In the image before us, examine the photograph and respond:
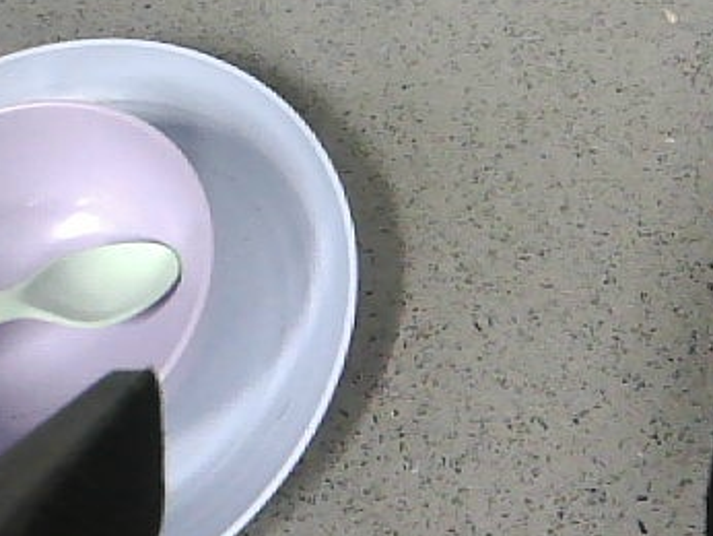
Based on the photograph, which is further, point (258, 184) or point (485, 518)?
point (258, 184)

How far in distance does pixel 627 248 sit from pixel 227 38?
19.6 centimetres

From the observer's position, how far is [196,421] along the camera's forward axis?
1.190 ft

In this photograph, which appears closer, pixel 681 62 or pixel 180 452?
pixel 180 452

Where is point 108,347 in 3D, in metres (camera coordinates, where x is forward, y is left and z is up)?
(0.383, 0.089, -0.028)

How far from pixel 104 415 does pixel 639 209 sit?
295 millimetres

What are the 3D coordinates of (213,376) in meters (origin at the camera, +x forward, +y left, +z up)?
(0.368, 0.050, -0.038)

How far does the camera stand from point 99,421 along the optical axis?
0.342 feet

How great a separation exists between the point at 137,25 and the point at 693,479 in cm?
29.9

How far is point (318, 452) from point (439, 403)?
0.145ft

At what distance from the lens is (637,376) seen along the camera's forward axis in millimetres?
343

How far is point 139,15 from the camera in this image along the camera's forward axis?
0.46 metres

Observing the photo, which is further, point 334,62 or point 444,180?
point 334,62

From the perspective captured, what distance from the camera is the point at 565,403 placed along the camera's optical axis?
1.128 ft

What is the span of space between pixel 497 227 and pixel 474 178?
24 mm

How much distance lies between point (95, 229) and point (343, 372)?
0.12 metres

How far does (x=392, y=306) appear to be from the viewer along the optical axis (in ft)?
1.22

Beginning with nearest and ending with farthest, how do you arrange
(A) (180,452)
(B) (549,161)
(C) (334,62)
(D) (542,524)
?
(D) (542,524) < (A) (180,452) < (B) (549,161) < (C) (334,62)

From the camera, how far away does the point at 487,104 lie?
0.40 m

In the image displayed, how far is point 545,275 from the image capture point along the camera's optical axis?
0.36m

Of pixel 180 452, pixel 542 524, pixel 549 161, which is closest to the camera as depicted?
pixel 542 524

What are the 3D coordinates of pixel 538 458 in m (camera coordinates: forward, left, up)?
(0.338, -0.060, -0.063)

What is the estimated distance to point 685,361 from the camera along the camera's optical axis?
342mm
